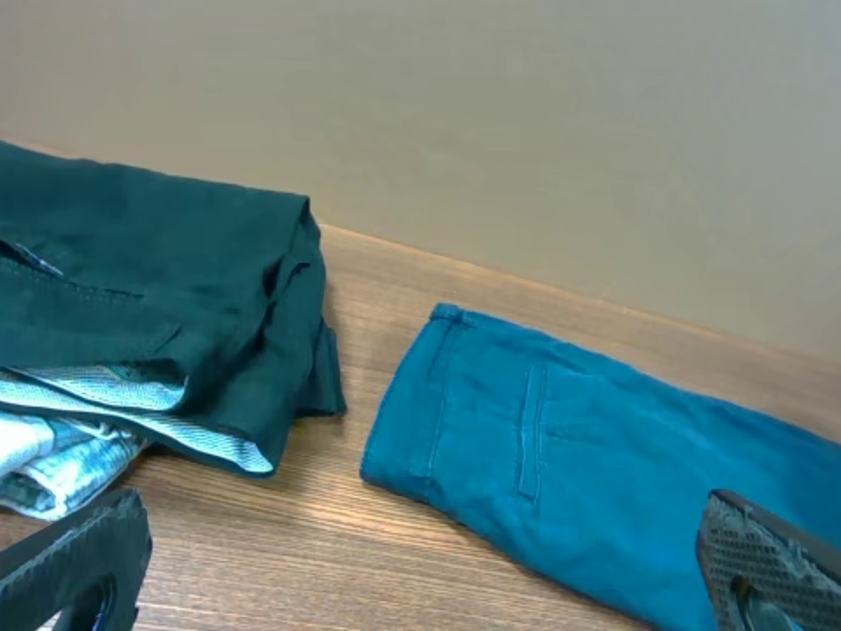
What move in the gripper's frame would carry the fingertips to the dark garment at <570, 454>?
right 96mm; down 180mm; forward 233mm
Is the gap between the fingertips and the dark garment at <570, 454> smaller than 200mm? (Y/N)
N
